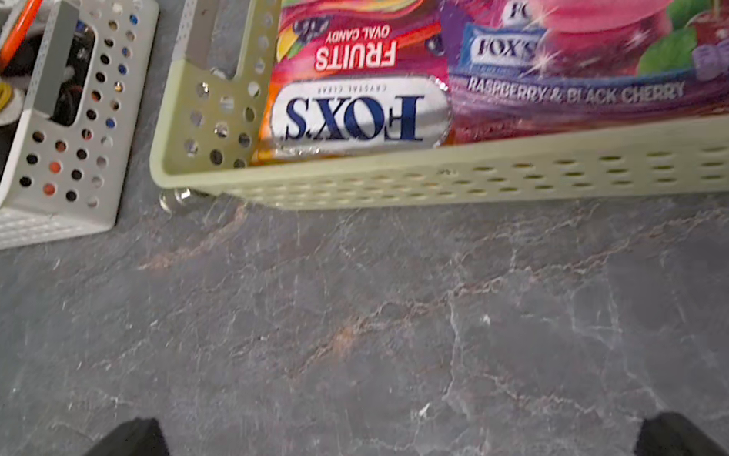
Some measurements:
How far off is the spot at (707, 310) from the pale yellow-green perforated plastic basket at (552, 183) (cm)? Answer in JSON.
Answer: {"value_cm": 7.1}
How far off is the spot at (235, 331) from the spot at (187, 252) (cm)? Answer in JSON.
Answer: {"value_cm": 7.3}
How far off is the spot at (5, 198) from the spot at (147, 368) (cm)? Answer in JSON.
Answer: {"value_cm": 13.3}
How far off is the spot at (620, 453) from the spot at (683, 313) (cm)? Answer in JSON.
Answer: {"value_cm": 5.5}
How far away from the viewer does the spot at (235, 331) sit (cm)? Answer in JSON.
Answer: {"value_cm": 32.0}
